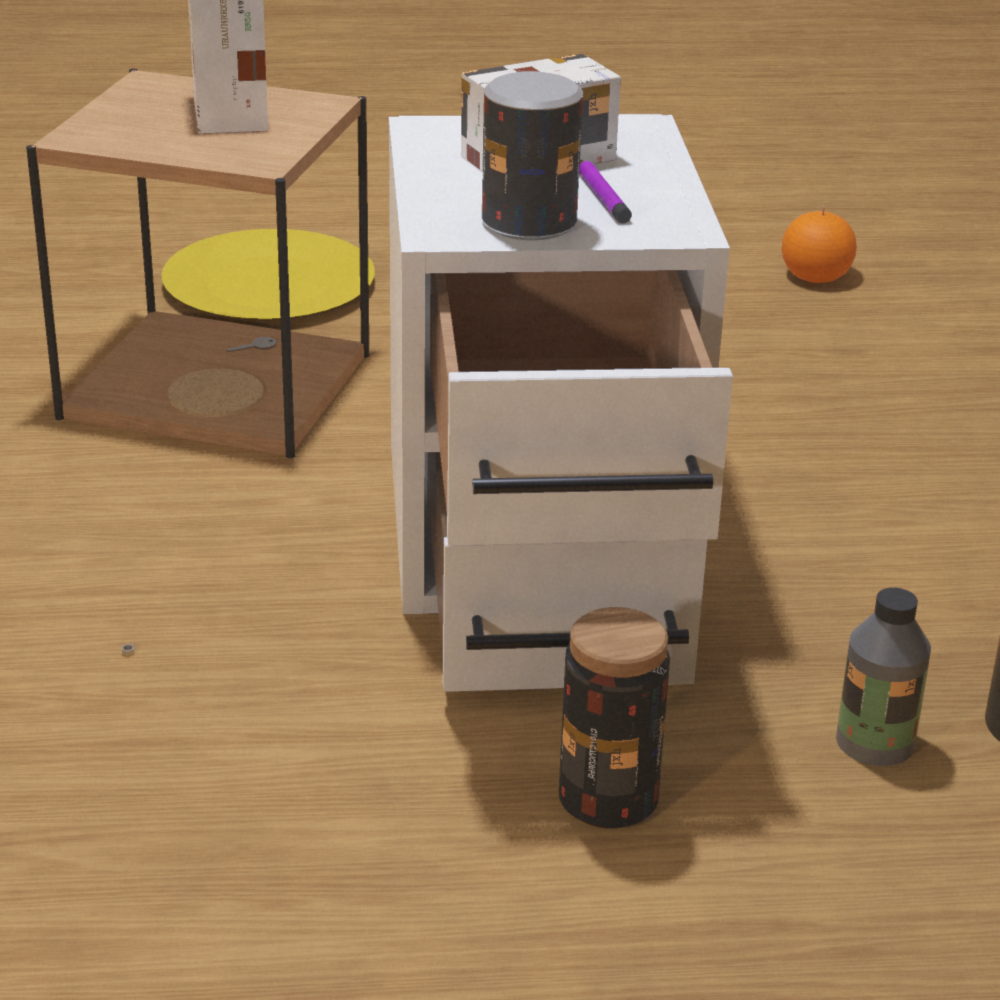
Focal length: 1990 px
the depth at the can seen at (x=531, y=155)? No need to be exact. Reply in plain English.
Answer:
I'd estimate 1.5 meters.
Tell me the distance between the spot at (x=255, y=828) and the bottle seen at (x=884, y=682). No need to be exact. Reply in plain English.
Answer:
I get 0.5 meters.
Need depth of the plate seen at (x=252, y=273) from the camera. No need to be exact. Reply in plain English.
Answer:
2.2 meters from the camera.
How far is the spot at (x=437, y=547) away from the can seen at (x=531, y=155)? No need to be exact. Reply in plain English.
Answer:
Looks like 0.3 meters.
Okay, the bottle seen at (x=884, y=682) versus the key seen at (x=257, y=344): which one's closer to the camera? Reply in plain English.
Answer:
The bottle is closer to the camera.
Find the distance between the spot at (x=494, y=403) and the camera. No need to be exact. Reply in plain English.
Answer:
That's 1.4 meters.
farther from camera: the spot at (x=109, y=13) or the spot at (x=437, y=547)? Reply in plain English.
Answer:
The spot at (x=109, y=13) is deeper.
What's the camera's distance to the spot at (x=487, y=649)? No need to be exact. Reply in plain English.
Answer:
1.5 meters.
